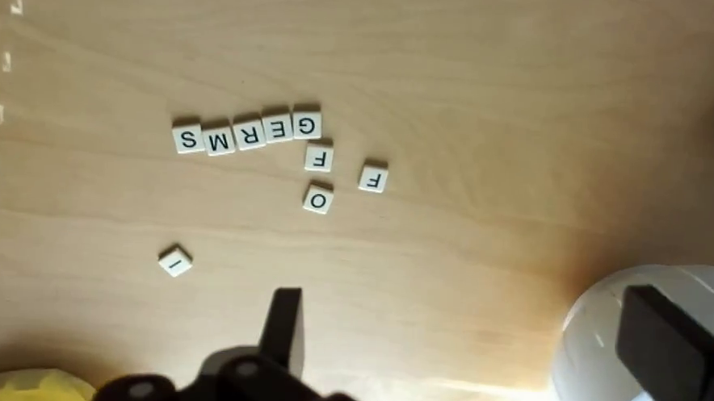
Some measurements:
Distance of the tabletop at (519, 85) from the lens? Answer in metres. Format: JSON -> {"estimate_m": 0.411}
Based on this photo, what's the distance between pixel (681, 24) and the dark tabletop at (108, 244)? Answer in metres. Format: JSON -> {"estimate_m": null}
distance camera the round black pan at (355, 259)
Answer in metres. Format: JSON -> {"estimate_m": null}
